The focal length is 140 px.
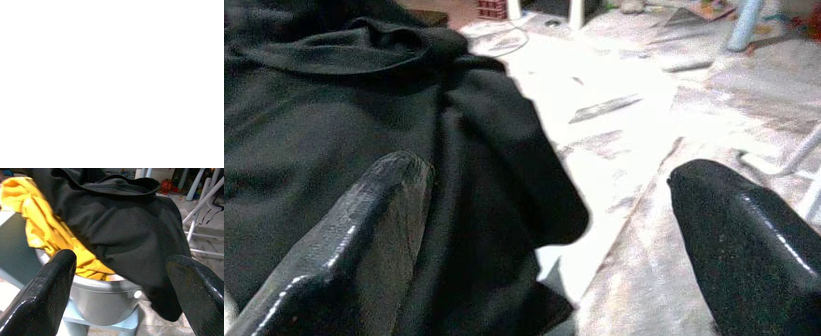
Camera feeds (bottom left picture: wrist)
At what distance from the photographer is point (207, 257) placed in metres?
1.150

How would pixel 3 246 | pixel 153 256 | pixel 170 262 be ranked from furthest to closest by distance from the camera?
pixel 3 246
pixel 153 256
pixel 170 262

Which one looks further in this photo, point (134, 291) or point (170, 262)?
point (134, 291)

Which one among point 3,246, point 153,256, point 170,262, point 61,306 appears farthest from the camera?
point 3,246

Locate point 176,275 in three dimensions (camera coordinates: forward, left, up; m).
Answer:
(0.089, -0.040, -0.015)

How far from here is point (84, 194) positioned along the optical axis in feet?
0.745

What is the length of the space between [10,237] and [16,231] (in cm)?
1.5

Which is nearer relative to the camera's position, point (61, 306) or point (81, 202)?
point (61, 306)

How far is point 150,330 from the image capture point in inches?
29.33

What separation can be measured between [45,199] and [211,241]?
149.4 cm

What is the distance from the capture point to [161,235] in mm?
226

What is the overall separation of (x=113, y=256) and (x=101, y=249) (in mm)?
21

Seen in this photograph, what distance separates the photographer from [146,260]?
200 mm

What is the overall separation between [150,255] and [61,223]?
165mm

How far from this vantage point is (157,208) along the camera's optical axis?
258mm

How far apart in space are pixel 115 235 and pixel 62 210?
0.096 m

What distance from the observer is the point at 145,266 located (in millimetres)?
200

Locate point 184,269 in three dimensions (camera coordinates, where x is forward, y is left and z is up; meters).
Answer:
(0.080, -0.041, -0.010)

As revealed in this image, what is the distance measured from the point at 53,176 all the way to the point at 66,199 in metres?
0.043

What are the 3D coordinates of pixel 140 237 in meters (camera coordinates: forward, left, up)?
(0.211, -0.041, 0.021)

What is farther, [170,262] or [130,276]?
[130,276]

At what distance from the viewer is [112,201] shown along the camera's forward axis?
0.231 meters

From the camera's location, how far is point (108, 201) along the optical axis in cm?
23.0
